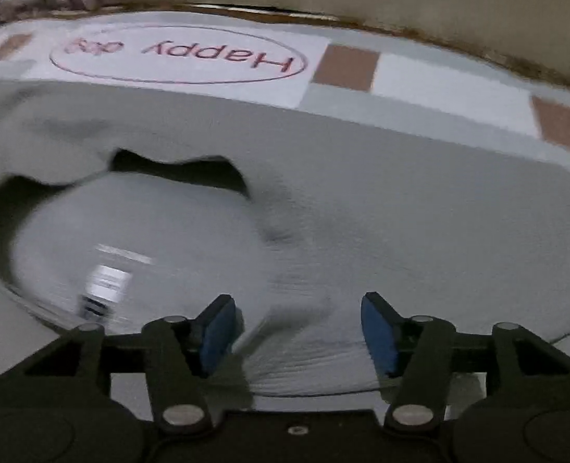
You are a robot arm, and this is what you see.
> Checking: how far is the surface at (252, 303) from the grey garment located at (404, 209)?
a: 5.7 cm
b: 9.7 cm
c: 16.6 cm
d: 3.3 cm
b
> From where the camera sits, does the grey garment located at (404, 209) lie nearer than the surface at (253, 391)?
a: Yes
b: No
b
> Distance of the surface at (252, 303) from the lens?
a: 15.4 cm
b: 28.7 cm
a
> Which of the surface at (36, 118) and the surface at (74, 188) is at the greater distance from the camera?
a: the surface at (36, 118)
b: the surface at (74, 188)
a
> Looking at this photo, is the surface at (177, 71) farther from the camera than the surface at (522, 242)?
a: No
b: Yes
b
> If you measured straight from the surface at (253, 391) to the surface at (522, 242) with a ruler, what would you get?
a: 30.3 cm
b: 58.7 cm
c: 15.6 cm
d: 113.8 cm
c
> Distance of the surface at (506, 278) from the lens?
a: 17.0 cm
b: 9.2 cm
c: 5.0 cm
a
